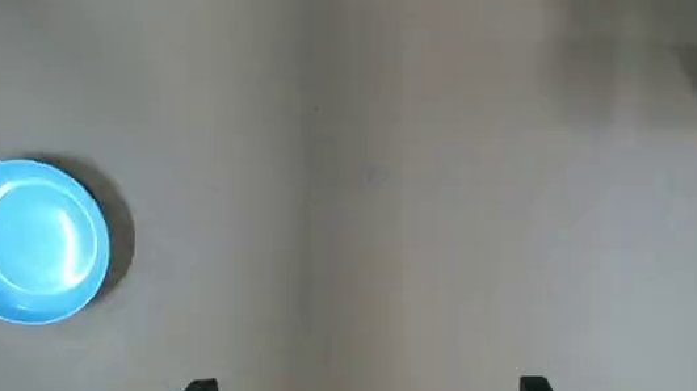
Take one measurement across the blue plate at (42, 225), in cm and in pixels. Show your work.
Real size ≈ 19.6 cm
Edge pixels: (45, 164), (45, 323)
Apparent size = 323 - 164 = 159 px
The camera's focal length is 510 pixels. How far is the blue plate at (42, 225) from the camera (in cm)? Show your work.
Distance = focal length · real size / apparent size = 510 · 19.6 / 159 = 62.9 cm
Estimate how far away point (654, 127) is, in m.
0.603
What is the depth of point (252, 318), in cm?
63.4
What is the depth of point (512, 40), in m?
0.592
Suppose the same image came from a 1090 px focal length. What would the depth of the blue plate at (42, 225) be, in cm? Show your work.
Distance = focal length · real size / apparent size = 1090 · 19.6 / 159 = 134.4 cm
